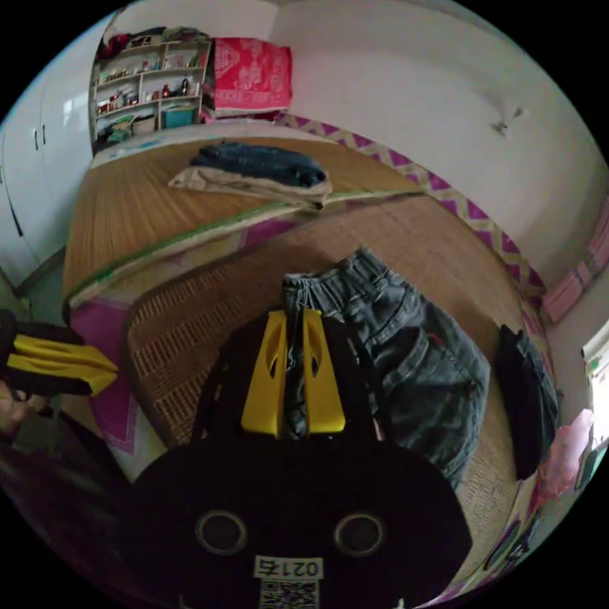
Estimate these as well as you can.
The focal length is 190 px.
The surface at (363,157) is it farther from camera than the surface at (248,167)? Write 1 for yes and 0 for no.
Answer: 1
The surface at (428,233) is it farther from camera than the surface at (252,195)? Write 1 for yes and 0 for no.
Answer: 1
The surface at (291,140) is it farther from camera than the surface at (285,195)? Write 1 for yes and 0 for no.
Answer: 1
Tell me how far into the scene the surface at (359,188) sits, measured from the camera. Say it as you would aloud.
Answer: Twenty-nine inches.
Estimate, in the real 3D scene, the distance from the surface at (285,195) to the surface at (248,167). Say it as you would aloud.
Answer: Five inches.
